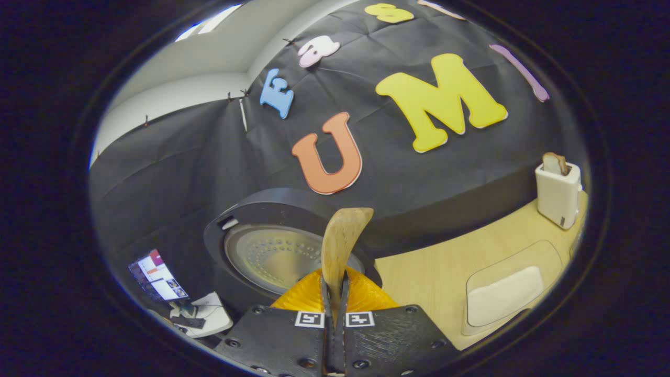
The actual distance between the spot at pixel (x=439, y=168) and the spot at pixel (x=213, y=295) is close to 135.3 cm.
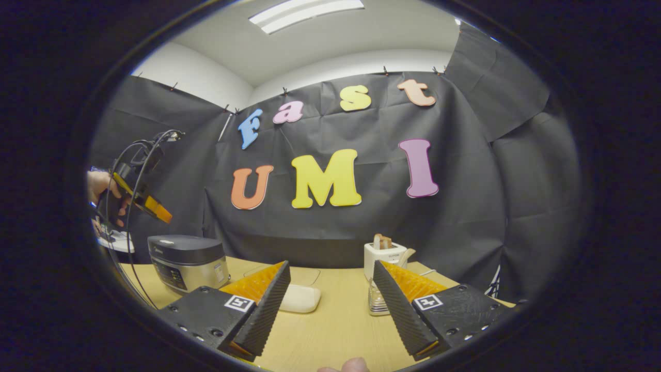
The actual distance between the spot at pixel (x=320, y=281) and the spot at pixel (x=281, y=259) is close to 32.2 cm.
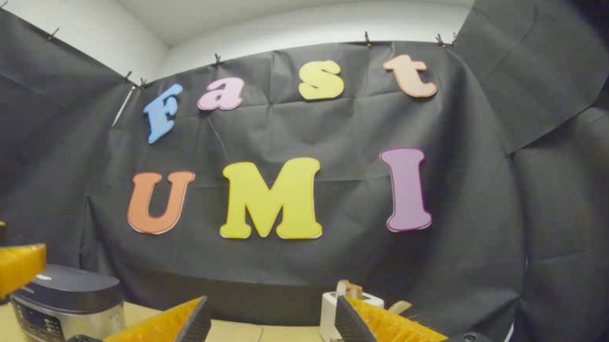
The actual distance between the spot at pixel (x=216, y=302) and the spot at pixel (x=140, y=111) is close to 121.2 cm.
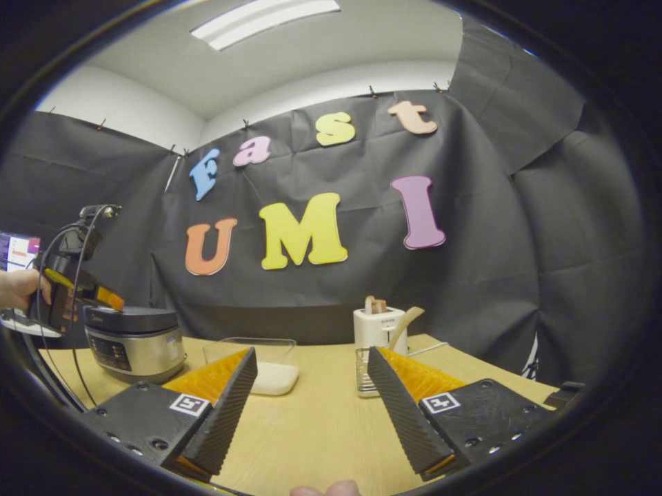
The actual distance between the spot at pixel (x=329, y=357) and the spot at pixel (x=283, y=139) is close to 115.9 cm.
